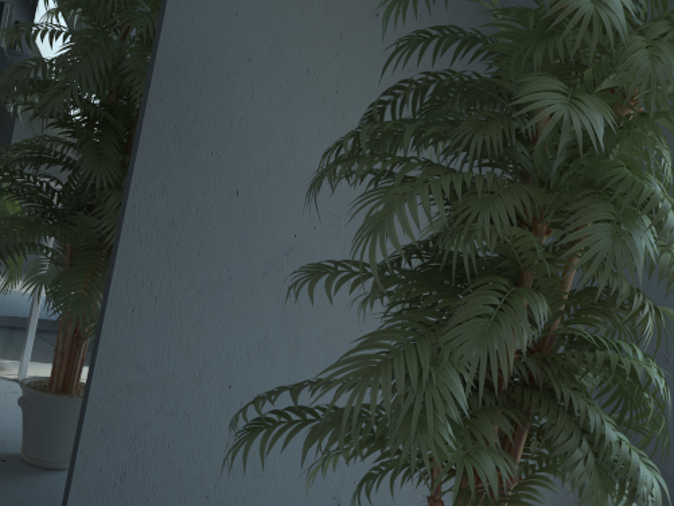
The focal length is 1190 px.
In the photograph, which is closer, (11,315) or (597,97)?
(597,97)

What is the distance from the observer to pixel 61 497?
120 inches

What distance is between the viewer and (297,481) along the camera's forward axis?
3390 mm

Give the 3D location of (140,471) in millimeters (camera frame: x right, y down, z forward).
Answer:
(-502, 563, 3125)

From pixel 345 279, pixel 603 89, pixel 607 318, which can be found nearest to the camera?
pixel 345 279

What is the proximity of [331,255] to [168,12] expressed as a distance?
793 millimetres

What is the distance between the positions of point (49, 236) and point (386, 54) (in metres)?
1.03

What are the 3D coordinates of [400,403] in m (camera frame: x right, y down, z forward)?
(0.10, 0.24, 1.94)

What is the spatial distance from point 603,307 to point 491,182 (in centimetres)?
51

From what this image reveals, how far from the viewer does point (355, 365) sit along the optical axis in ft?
6.43

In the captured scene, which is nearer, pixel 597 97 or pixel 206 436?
pixel 597 97

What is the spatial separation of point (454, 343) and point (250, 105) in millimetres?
1285

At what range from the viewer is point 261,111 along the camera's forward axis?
3116 millimetres

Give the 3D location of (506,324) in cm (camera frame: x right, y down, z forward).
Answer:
(29, 12, 201)

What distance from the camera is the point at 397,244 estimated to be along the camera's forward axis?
189cm

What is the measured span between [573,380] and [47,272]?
4.36 feet

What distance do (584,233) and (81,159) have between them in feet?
4.75

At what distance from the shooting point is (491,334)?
6.57ft

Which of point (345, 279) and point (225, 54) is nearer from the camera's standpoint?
point (345, 279)

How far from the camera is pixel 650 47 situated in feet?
6.98

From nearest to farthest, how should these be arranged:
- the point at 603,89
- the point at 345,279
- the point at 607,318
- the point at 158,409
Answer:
the point at 345,279 < the point at 603,89 < the point at 607,318 < the point at 158,409

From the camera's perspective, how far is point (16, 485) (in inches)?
117

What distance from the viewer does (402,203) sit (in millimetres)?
1920
